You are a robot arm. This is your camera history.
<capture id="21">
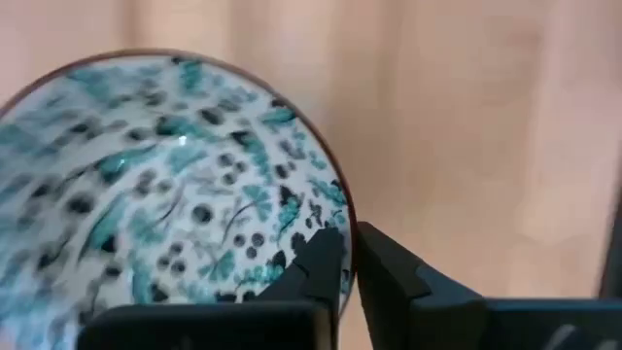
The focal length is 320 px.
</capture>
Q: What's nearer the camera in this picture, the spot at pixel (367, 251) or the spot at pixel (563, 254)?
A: the spot at pixel (367, 251)
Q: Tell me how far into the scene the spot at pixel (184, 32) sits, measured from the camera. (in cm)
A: about 13.7 cm
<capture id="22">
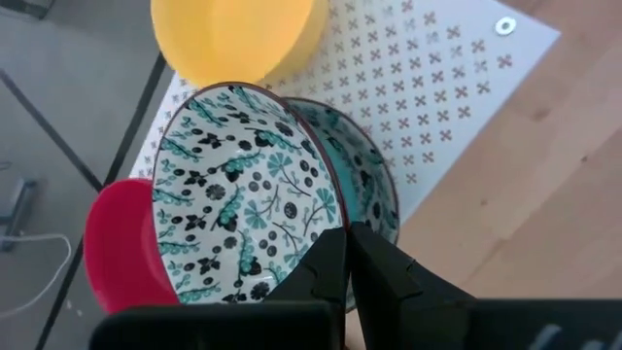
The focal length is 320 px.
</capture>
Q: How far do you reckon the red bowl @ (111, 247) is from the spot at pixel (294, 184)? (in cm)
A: about 19.4 cm
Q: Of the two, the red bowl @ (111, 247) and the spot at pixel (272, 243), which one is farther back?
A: the red bowl @ (111, 247)
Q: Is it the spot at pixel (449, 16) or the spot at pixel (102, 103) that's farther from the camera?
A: the spot at pixel (102, 103)
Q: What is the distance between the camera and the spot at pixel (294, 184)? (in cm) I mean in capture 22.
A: about 16.0 cm
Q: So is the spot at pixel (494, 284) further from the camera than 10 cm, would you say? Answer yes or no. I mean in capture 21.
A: yes
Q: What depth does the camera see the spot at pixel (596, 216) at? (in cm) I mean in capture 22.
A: about 26.4 cm
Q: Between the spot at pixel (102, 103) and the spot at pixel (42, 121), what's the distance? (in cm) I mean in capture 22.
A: about 64.5 cm
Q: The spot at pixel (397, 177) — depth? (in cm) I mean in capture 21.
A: about 14.6 cm
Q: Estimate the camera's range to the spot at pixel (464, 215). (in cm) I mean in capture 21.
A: about 14.9 cm
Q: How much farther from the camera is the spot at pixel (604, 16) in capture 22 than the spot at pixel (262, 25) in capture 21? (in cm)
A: 11.6 cm
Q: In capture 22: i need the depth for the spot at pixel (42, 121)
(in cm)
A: about 207.4 cm
